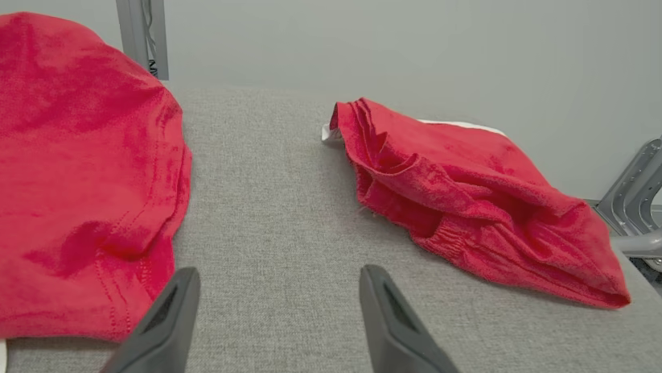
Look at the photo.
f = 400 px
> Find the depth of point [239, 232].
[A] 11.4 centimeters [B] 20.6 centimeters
[B] 20.6 centimeters
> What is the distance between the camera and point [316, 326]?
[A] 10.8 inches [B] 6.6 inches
[B] 6.6 inches
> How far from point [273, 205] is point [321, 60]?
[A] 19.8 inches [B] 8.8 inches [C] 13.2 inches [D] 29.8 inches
[A] 19.8 inches
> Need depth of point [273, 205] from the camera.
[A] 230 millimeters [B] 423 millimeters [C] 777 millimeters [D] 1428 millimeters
[A] 230 millimeters
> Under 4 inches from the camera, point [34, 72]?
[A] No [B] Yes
[A] No
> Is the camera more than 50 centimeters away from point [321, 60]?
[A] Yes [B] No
[A] Yes
